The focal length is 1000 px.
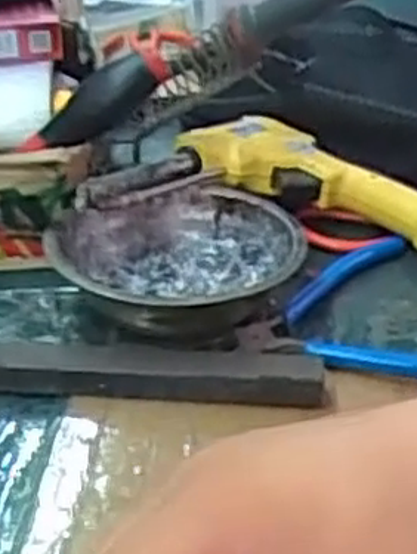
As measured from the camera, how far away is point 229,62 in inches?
21.39

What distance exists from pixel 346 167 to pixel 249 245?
0.079m

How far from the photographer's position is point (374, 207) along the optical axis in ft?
1.855

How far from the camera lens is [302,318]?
50.1 cm

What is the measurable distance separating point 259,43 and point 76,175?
11.8 centimetres

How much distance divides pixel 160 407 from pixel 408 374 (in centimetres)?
11.7

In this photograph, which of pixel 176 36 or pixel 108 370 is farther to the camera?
pixel 176 36

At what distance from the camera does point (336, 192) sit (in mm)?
570

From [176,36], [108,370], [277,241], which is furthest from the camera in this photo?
[176,36]

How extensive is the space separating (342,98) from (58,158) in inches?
7.78

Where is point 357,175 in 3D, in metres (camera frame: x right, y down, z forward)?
(0.084, -0.057, 0.570)

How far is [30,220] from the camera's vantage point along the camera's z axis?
0.534 m

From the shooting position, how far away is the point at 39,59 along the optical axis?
1.935 ft

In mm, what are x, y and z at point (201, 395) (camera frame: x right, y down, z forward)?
(-3, 54, 450)

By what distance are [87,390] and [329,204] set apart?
0.641ft

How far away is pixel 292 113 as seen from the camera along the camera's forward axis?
626 millimetres

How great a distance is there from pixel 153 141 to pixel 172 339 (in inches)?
8.06

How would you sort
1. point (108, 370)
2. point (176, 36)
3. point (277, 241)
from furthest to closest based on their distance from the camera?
point (176, 36), point (277, 241), point (108, 370)

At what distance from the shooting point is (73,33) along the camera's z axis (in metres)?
0.659

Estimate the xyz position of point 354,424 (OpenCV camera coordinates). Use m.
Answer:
(0.038, 0.038, 0.255)

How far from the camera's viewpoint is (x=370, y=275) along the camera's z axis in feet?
1.765

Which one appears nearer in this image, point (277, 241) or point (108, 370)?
point (108, 370)
